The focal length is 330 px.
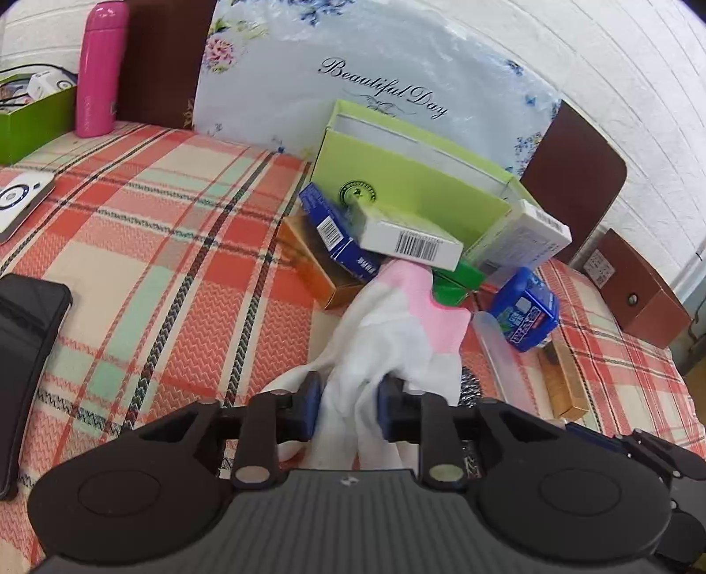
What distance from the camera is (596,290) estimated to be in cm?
48.9

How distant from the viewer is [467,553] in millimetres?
38

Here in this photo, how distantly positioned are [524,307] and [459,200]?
11.8 cm

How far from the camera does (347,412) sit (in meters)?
0.120

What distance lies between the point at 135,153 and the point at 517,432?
413mm

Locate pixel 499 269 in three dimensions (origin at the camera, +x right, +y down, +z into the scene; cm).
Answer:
(15.4, -3.0, 30.7)

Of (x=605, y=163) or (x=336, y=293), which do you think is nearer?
(x=336, y=293)

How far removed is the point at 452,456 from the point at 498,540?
26 millimetres

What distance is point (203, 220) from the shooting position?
0.829 feet

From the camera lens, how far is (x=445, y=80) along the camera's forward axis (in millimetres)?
338

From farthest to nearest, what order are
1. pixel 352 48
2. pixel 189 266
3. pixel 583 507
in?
pixel 352 48 > pixel 189 266 > pixel 583 507

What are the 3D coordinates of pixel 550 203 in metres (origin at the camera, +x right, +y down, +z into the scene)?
(0.334, -0.158, 0.451)

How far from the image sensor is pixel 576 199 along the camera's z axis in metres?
0.442

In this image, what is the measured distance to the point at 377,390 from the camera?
0.395 ft

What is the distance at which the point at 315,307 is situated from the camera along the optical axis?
0.773ft

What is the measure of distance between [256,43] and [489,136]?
0.333 m

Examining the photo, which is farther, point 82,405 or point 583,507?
point 82,405

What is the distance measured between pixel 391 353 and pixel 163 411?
0.121 meters

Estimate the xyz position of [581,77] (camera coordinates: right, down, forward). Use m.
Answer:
(0.355, -0.338, 0.315)

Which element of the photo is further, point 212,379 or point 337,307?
point 337,307

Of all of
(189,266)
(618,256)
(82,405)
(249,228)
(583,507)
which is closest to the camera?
(583,507)

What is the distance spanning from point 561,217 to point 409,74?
349 millimetres

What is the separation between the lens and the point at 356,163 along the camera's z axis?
0.893ft
